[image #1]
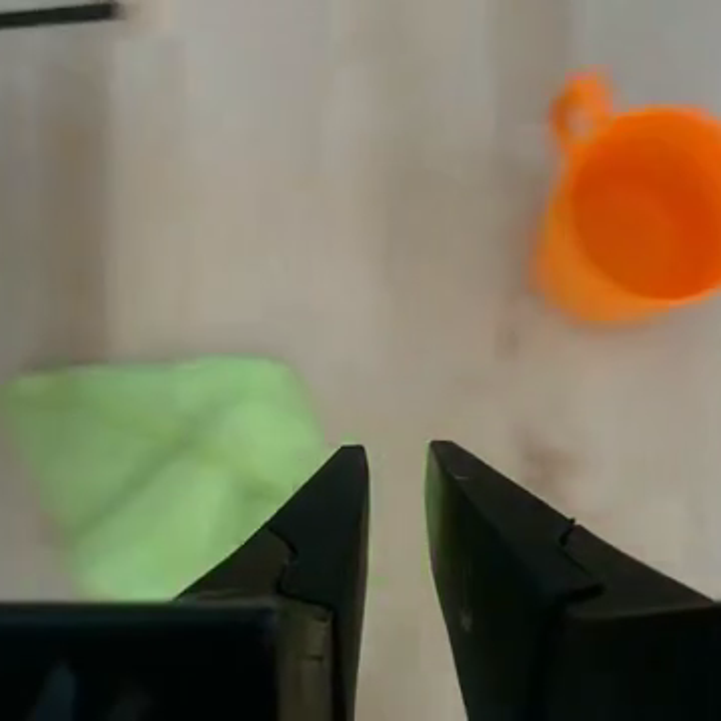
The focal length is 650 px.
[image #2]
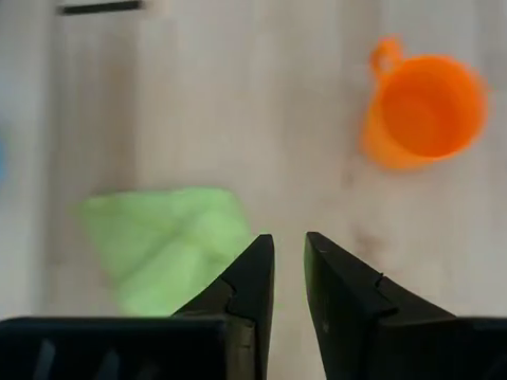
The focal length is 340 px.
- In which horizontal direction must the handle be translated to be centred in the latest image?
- Left
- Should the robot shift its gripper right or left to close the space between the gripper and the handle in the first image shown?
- Right
